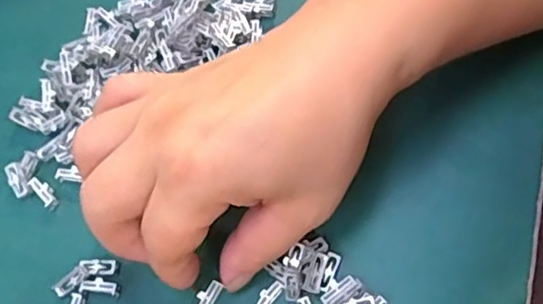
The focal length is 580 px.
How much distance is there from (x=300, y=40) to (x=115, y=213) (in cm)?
9.3

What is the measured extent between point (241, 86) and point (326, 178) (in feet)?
0.144

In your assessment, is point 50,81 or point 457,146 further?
point 50,81

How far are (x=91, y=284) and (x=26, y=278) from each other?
0.036m

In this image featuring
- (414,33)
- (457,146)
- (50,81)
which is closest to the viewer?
(414,33)

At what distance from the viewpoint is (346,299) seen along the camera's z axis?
236mm

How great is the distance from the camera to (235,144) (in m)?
0.192

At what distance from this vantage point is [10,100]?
310 mm

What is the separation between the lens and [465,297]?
0.234m

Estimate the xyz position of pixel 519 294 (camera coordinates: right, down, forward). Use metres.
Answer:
(0.103, 0.059, 0.230)

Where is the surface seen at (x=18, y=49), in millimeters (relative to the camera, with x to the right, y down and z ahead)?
(-132, -54, 320)

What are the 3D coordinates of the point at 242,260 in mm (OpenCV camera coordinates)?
(-11, 43, 230)

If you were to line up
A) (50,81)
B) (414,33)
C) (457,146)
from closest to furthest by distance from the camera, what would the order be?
(414,33), (457,146), (50,81)

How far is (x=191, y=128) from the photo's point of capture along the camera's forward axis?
19.6 cm

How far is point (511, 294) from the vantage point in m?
0.231

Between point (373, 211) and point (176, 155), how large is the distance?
4.02 inches

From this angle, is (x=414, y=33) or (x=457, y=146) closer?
(x=414, y=33)

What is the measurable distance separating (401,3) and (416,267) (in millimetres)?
111

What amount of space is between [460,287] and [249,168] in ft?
0.357

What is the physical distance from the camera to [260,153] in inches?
7.63

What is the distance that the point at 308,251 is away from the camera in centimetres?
24.4

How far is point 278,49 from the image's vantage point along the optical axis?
8.17 inches
